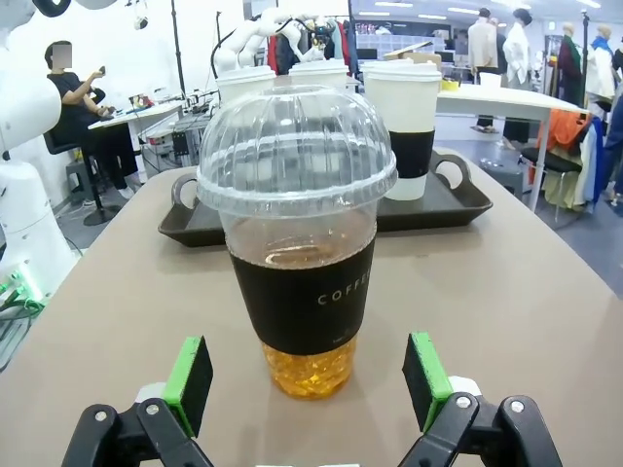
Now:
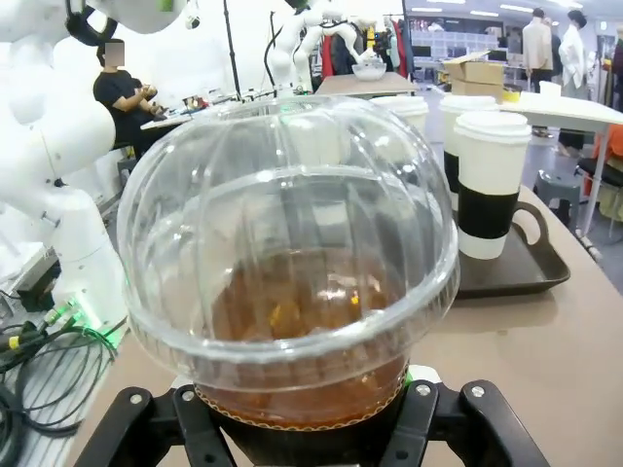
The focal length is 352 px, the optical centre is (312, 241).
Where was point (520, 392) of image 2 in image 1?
[446, 304]
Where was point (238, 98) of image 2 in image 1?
[182, 97]
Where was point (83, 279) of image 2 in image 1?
[26, 250]
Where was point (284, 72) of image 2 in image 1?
[229, 70]
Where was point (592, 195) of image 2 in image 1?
[535, 182]
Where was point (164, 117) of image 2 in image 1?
[111, 117]
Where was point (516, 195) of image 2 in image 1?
[431, 133]
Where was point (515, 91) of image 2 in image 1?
[454, 81]
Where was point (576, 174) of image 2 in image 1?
[520, 163]
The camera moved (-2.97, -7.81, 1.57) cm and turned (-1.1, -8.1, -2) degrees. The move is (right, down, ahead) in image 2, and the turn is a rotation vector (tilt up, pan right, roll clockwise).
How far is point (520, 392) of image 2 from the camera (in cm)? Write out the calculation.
Same point in image 1: (446, 304)
Lens distortion: too large to triangulate
Depth by eye ≈ 24.8 cm
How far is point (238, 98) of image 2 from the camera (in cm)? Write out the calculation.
Same point in image 1: (182, 97)
Lens distortion: too large to triangulate
Depth by eye ≈ 224.4 cm
